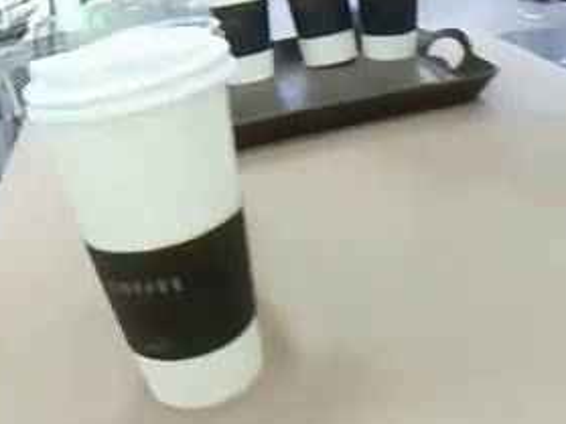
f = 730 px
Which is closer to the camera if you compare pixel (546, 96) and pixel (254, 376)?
Pixel (254, 376).
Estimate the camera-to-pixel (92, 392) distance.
Roughly 37.2 cm.
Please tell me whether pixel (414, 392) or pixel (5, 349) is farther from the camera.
Pixel (5, 349).
